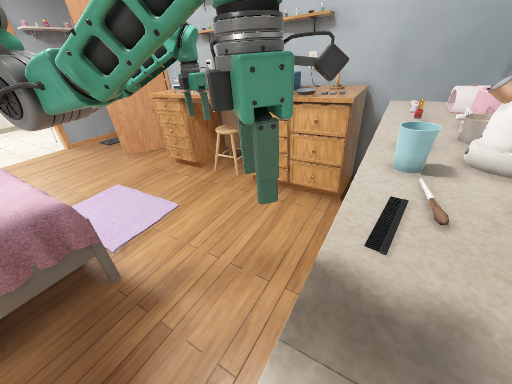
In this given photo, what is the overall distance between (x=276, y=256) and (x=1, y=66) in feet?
4.267

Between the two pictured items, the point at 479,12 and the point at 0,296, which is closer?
the point at 0,296

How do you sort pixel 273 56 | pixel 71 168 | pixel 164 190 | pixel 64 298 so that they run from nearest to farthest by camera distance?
pixel 273 56 → pixel 64 298 → pixel 164 190 → pixel 71 168

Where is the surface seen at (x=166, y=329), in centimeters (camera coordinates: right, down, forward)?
(-41.4, 63.7, 104.0)

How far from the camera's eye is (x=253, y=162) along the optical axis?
31.5 cm

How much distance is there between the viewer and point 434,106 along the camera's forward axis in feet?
3.431

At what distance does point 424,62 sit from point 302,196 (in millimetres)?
1269

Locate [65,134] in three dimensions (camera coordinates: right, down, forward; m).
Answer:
(-2.887, -0.871, 3.406)

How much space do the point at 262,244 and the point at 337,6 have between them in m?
1.811

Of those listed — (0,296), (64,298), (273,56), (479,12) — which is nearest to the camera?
(273,56)

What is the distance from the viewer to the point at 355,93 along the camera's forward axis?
1491mm

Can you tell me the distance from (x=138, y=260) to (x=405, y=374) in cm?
152.4

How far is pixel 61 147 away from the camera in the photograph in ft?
11.921

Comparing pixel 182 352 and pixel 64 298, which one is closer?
pixel 182 352

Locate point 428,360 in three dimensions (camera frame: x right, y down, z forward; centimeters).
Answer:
(16.1, 15.7, 21.0)

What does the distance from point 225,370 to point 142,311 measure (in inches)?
20.35

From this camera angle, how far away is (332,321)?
0.246 metres

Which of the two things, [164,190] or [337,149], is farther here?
[164,190]

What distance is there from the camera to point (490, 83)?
1448mm

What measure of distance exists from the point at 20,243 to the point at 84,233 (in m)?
0.214

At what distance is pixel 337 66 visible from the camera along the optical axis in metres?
0.210

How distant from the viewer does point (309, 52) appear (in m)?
1.889

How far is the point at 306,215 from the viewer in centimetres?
170.0
